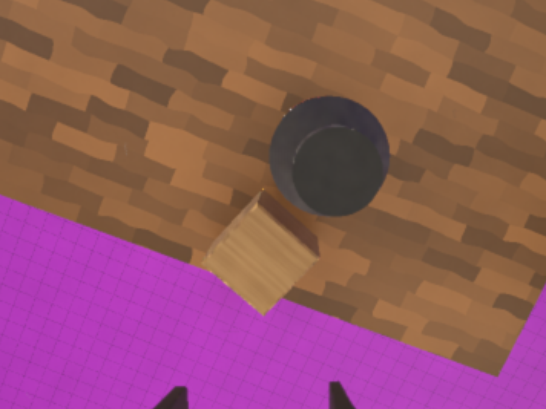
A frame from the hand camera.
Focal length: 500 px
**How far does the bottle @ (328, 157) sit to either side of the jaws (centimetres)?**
It's 2.0 centimetres right.

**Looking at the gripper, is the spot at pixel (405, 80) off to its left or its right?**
Pretty sure it's right.

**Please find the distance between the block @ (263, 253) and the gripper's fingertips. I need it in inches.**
About 6.0 inches.

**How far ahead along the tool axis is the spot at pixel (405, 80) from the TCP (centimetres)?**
19.5 centimetres more.

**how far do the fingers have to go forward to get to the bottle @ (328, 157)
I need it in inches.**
Estimated 2.1 inches.

